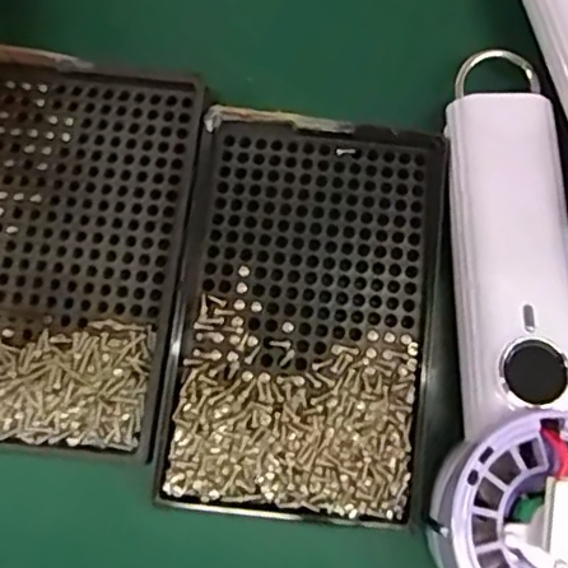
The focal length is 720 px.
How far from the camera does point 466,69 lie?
0.870 feet

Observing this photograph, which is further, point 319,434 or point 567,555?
point 319,434

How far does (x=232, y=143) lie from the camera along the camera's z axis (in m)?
0.270

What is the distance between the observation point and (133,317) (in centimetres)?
26.6

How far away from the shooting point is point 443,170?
0.851ft

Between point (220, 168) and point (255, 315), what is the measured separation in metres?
0.056

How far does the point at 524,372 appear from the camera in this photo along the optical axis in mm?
226

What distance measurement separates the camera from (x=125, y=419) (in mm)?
255

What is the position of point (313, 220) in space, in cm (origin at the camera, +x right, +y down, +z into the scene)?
(1.1, -2.4, 26.4)

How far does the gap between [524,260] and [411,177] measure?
53mm

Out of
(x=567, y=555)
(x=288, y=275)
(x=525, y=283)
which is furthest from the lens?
(x=288, y=275)

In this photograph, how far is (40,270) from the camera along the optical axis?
27.1 centimetres

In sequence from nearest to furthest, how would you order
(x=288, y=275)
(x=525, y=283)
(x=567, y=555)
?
(x=567, y=555)
(x=525, y=283)
(x=288, y=275)

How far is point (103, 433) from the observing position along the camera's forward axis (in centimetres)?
25.4

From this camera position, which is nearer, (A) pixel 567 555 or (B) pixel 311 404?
(A) pixel 567 555

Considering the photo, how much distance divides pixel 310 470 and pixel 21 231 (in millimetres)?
135

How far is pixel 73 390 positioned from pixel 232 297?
61 millimetres

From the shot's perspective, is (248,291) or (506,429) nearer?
(506,429)

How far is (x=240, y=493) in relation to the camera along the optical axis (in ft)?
0.826

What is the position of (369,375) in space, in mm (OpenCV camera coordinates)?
(30, 31, 255)

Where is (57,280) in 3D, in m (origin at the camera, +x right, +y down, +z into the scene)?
(-0.081, -0.002, 0.270)

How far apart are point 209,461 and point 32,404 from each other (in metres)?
0.063

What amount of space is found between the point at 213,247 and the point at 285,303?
3.4cm
